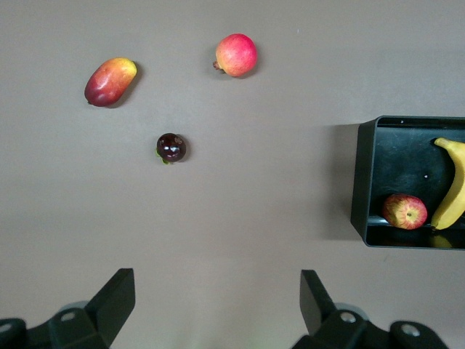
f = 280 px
[request] Suppose the robot wants the yellow banana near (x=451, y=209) dead centre in its view. Should it rotate the camera right or left?
[reply] right
[request] Which would be the incorrect pick if the instruction was 'take the one on the right in this view', the pinkish-red round fruit near (x=236, y=51) or the yellow banana?
[reply] the pinkish-red round fruit
[request] Suppose a robot labels objects in order along a horizontal pass, and the apple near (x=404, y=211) gets an earlier label than the pinkish-red round fruit near (x=236, y=51). Did it start at the left or right?
[reply] right
[request] If y increases upward from the bottom of the image, is the y of the apple minus the y of the pinkish-red round fruit near (x=236, y=51) positive or negative?
[reply] negative
[request] Does a band rising from the image's bottom edge touch the yellow banana before it touches the pinkish-red round fruit near (x=236, y=51)?
[reply] yes
